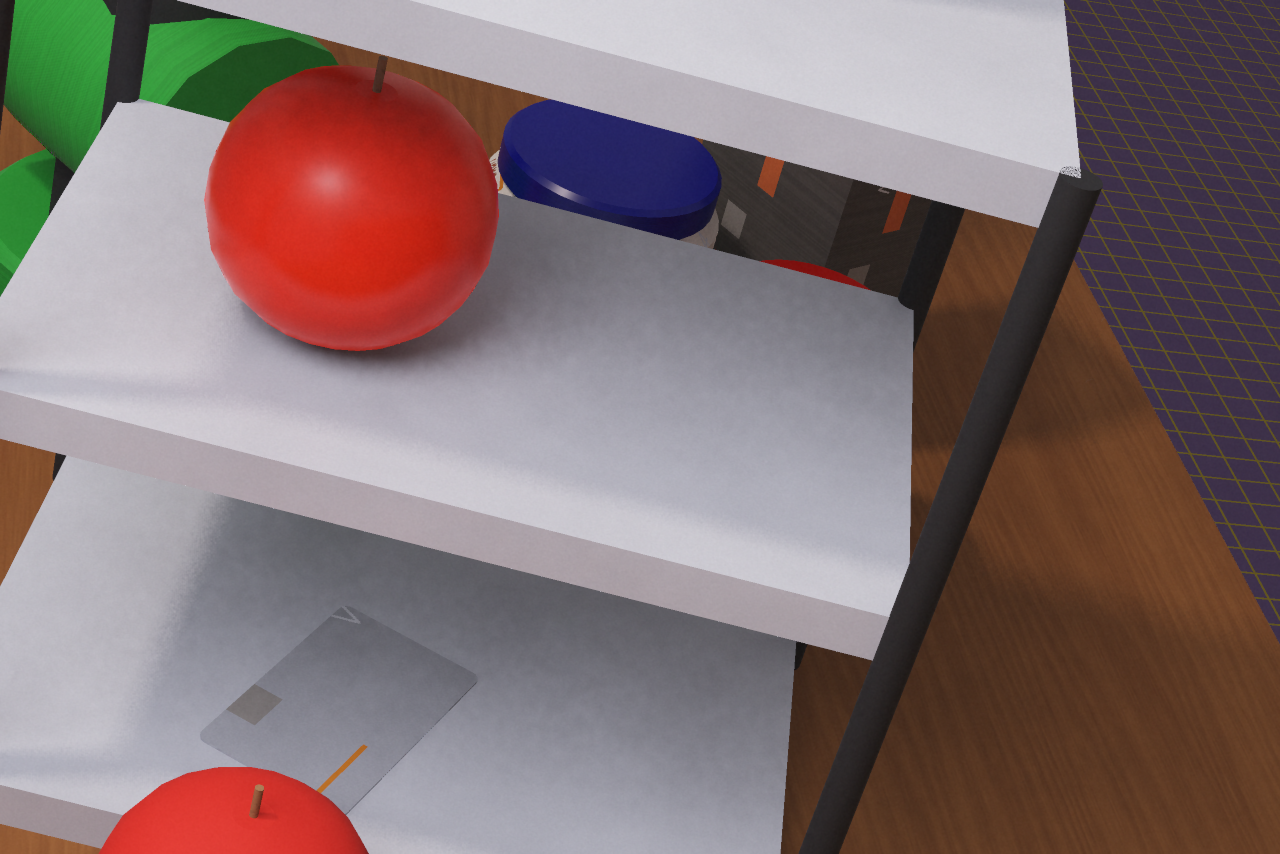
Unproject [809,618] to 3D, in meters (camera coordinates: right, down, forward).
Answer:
(0.046, 0.052, 0.691)

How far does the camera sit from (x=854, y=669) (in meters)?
0.92

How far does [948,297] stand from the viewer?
1.16 m

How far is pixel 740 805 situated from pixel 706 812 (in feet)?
0.04

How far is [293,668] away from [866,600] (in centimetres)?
22.1

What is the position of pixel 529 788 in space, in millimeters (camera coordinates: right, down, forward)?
(-35, 114, 807)

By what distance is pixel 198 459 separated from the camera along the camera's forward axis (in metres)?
0.68

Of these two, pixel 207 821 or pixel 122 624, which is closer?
pixel 207 821

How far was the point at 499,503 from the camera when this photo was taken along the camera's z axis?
688 mm

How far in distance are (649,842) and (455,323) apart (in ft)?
0.58

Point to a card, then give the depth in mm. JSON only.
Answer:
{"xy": [341, 707], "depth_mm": 816}

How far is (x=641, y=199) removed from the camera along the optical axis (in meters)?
0.91

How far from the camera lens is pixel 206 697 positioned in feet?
2.64

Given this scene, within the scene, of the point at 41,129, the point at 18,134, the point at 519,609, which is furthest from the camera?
the point at 18,134

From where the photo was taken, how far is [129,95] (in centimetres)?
81.1

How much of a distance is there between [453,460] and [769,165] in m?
0.31

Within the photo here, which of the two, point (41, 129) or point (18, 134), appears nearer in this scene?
point (41, 129)

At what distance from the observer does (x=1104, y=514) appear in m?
1.04
